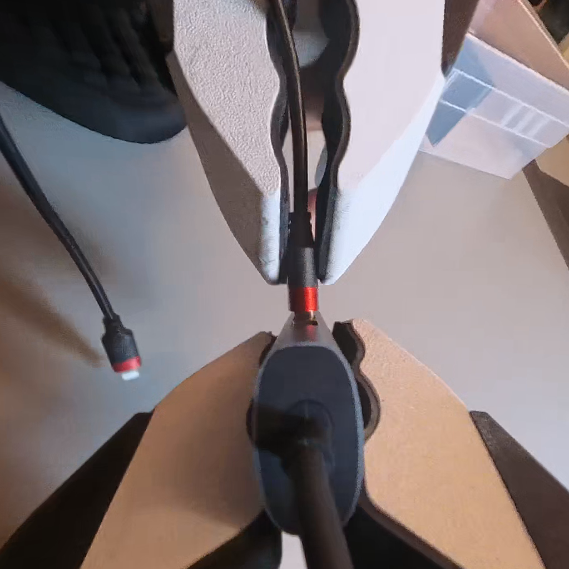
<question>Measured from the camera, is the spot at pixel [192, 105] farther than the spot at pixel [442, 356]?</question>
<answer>No.</answer>
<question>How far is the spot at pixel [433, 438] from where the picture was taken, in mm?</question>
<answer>Its depth is about 81 mm.</answer>
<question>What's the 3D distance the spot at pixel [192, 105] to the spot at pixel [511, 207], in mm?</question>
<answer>About 459 mm, straight-line.</answer>
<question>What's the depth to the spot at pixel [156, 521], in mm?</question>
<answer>Depth: 67 mm.</answer>
